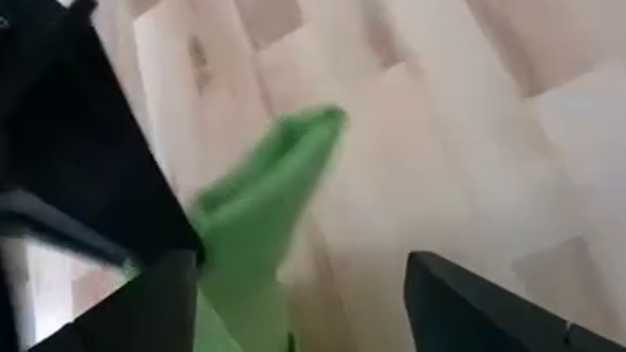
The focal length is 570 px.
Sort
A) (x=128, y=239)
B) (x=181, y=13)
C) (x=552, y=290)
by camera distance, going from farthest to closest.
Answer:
(x=181, y=13) → (x=552, y=290) → (x=128, y=239)

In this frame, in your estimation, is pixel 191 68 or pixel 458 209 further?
pixel 191 68

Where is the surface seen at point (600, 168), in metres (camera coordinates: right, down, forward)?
(0.127, -0.003, 0.268)

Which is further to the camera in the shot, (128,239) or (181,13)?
(181,13)

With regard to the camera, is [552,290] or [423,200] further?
[423,200]

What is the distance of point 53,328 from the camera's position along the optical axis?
15.01 inches

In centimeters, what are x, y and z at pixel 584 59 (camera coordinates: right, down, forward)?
(12.9, -5.6, 28.6)

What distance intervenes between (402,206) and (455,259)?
0.127ft

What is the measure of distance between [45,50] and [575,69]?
244mm

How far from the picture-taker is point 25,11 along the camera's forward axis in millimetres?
133

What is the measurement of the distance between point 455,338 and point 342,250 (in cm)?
22.1

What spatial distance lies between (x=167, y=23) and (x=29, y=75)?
319 millimetres

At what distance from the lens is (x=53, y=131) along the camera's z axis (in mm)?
139

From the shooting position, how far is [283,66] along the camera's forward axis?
1.208 ft

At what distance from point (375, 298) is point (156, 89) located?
22.9cm

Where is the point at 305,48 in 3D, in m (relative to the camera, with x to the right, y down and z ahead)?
(-0.006, -0.081, 0.366)

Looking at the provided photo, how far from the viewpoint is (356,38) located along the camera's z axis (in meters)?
0.351

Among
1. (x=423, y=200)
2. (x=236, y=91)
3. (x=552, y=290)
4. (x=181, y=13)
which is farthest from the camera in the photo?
(x=181, y=13)

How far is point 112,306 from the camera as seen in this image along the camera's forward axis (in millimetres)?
76

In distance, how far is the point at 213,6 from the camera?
0.419 metres

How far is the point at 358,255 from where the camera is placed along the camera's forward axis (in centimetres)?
30.4

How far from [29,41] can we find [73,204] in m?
0.041

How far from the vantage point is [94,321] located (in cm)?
7.2
